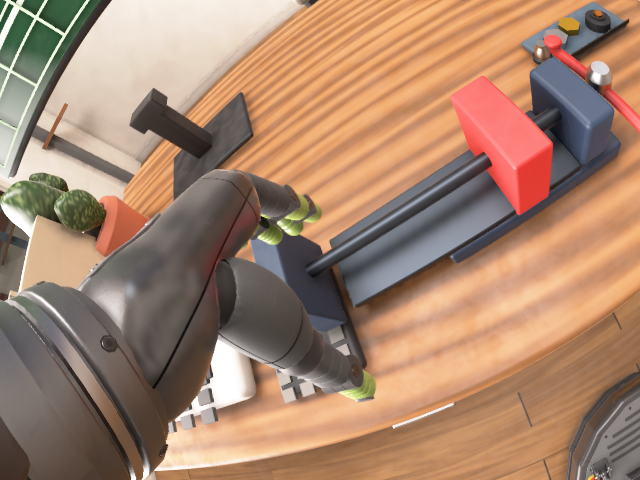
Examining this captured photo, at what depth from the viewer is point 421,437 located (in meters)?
0.972

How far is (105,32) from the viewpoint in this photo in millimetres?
2016

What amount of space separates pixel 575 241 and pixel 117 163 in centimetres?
369.2

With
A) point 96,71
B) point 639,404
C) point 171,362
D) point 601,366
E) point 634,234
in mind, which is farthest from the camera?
point 96,71

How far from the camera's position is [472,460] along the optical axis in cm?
84.4

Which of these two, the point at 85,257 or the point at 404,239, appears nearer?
the point at 404,239

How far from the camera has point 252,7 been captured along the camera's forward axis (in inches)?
92.19

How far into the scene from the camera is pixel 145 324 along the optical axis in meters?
0.067

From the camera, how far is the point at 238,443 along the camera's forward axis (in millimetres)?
504

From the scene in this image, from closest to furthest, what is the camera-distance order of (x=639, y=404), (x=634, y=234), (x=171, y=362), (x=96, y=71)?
(x=171, y=362) → (x=634, y=234) → (x=639, y=404) → (x=96, y=71)

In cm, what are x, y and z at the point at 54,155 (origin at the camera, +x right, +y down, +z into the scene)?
(-243.2, -77.4, 225.1)

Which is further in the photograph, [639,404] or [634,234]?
[639,404]

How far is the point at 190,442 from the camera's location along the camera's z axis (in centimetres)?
57.0

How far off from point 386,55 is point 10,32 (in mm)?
820

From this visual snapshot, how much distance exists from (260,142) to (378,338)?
52.1 centimetres

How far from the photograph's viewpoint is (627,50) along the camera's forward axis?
0.310 meters

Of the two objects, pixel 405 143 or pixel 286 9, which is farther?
pixel 286 9

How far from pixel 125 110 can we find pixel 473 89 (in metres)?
3.412

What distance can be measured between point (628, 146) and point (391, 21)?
1.863ft

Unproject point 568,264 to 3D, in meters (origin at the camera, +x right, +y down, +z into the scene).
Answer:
(0.304, 0.030, 0.321)

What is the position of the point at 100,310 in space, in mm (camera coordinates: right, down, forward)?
(-51, 16, 63)

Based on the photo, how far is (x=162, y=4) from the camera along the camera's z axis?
80.21 inches

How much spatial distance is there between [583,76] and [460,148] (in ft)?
0.716
